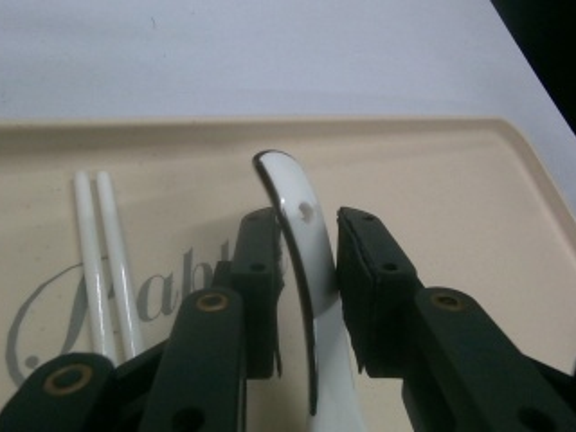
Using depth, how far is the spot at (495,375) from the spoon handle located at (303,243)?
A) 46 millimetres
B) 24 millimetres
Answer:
A)
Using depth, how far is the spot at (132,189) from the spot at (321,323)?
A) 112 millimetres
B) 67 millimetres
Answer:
B)
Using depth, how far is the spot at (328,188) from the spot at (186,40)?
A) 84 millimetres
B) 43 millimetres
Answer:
A)
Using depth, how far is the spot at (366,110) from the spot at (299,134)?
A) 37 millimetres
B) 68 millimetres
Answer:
B)
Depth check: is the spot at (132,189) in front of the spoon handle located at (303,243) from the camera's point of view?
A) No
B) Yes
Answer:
A)
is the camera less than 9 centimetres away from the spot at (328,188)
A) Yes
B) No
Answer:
B)
